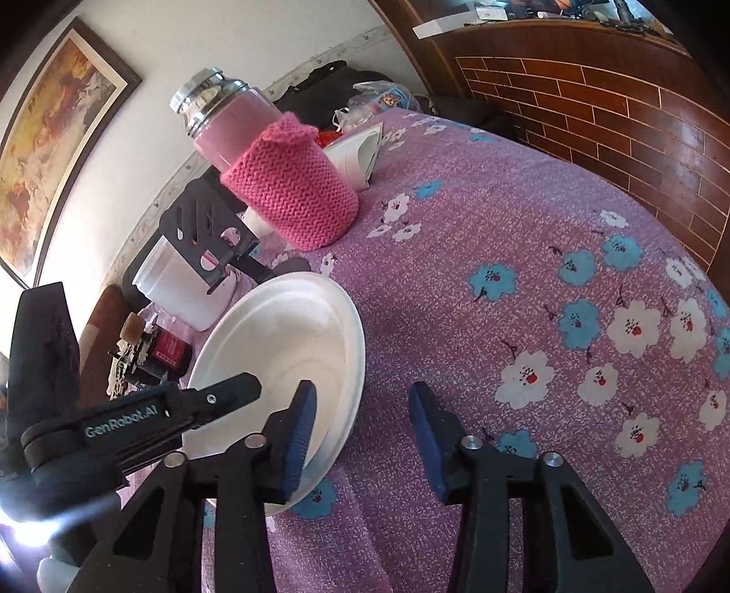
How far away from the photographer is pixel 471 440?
0.274 feet

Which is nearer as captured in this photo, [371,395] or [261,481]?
[261,481]

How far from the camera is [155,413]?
0.264ft

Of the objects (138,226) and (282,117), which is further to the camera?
(138,226)

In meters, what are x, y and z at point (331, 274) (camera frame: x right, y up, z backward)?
(-0.022, 0.030, -0.209)

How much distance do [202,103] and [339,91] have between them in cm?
115.5

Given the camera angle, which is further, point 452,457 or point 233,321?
point 233,321

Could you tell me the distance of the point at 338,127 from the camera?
2.929 ft

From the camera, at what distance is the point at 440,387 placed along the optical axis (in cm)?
12.2

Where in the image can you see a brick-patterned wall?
(616, 114)

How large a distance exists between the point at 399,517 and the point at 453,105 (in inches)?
43.14

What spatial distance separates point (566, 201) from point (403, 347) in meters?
0.126

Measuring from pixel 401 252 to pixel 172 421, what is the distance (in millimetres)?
155

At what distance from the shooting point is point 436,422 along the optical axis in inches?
3.63

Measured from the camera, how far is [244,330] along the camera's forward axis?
0.171 metres

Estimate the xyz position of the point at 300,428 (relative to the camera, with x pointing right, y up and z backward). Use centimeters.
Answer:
(-2.0, -3.9, -9.0)

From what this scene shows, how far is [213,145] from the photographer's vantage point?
0.507 ft

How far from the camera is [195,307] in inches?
10.48
